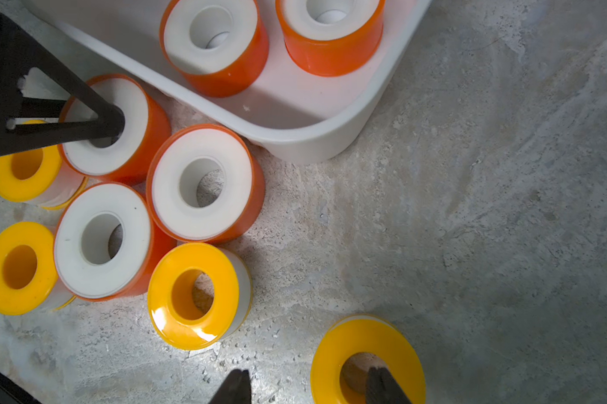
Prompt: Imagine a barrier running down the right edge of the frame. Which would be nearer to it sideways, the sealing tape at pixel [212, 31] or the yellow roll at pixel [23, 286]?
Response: the sealing tape

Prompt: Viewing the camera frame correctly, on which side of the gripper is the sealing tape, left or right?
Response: left

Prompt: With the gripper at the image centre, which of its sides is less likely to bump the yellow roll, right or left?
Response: right

